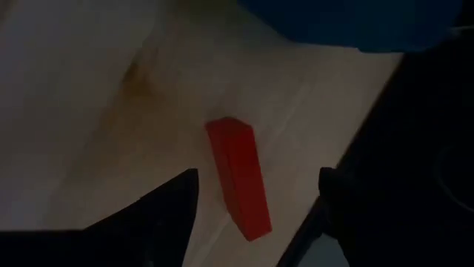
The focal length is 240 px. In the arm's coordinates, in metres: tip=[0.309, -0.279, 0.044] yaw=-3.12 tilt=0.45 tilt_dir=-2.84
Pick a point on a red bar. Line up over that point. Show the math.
Red bar: pixel (238, 176)
Going straight down, the gripper lands at: (250, 170)
Gap right in the picture ≈ -0.006 m
Gap up in the picture ≈ -0.003 m
Picture right, in the arm's axes = (cos(yaw), sin(yaw)) = (cos(-3.12), sin(-3.12)) = (-1.000, -0.022)
Picture up, in the arm's axes = (-sin(yaw), cos(yaw)) = (0.022, -1.000)
Move = gap right · picture right + gap up · picture up = -0.006 · (-1.000, -0.022) + (-0.003) · (0.022, -1.000) = (0.006, 0.003) m
Goal = tip + move = (0.309, -0.279) + (0.006, 0.003) = (0.315, -0.276) m
Length of the move = √(0.006² + 0.003²) = 0.007 m
Lined up to begin with (within 0.02 m)? 0.007 < 0.02, so yes
